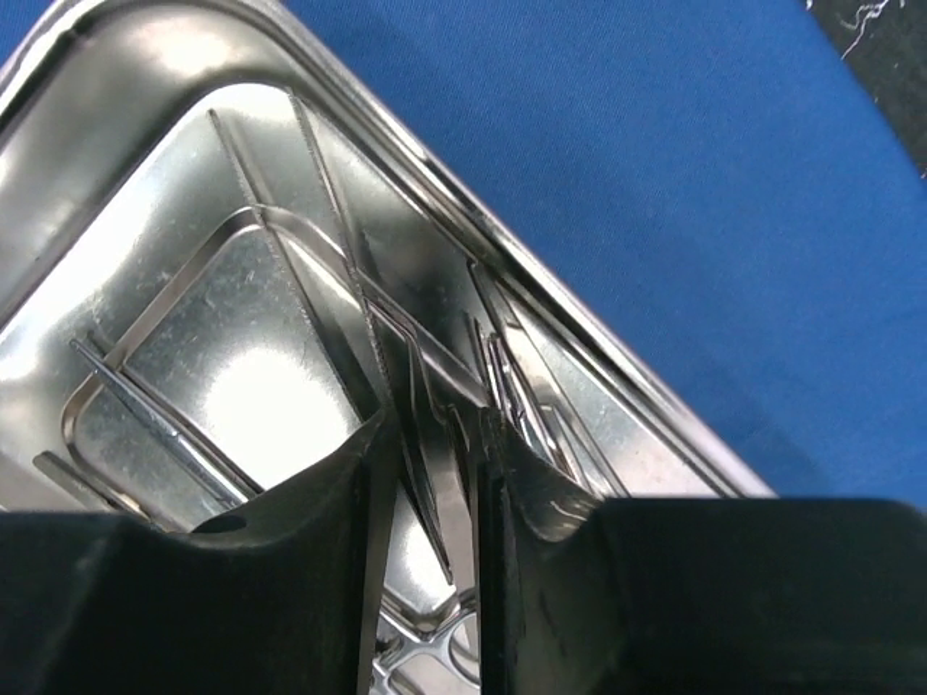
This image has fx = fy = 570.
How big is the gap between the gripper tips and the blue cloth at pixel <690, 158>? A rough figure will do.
I'd put it at 10 cm.
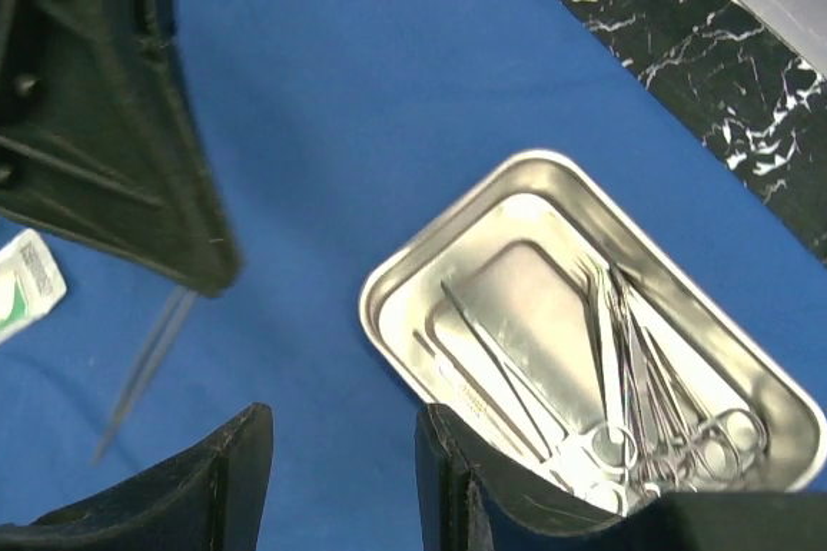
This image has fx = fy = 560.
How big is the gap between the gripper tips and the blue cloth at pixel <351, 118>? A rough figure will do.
I'd put it at 29 cm.
